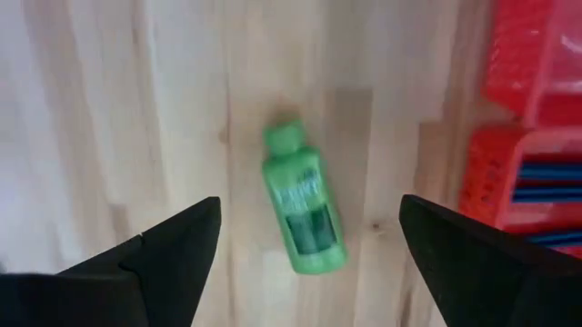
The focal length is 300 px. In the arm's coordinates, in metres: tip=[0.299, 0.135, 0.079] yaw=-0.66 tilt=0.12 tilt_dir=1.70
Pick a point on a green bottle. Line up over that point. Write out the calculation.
Green bottle: at (305, 213)
Spot straight below the gripper: (318, 167)
Gap right in the picture ≈ -0.007 m
Gap up in the picture ≈ -0.028 m
Picture right, in the arm's axes = (cos(yaw), sin(yaw)) = (cos(-0.66), sin(-0.66)) = (0.790, -0.613)
Picture up, in the arm's axes = (-sin(yaw), cos(yaw)) = (0.613, 0.790)
Move = gap right × picture right + gap up × picture up = -0.007 × (0.790, -0.613) + (-0.028) × (0.613, 0.790) = (-0.023, -0.018) m
Target = tip + move = (0.299, 0.135) + (-0.023, -0.018) = (0.276, 0.117) m
Distance to move = √((-0.023)² + (-0.018)²) = 0.029 m
Lined up to begin with (within 0.02 m)? 0.029 ≥ 0.02, so no
